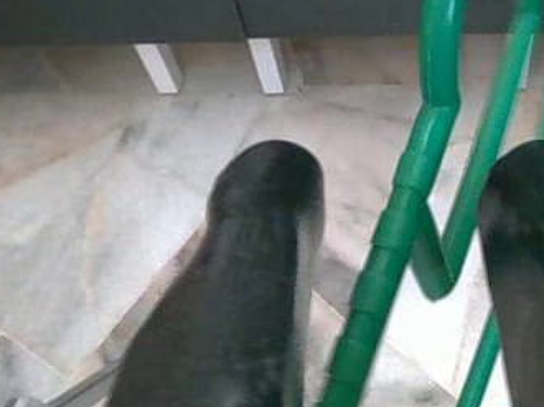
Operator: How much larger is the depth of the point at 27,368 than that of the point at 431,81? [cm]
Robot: 83.3 centimeters
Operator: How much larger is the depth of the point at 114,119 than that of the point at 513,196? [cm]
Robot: 106.8 centimeters
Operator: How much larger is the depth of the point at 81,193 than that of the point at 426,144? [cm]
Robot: 97.9 centimeters
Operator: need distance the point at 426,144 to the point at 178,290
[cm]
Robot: 5.2 centimeters
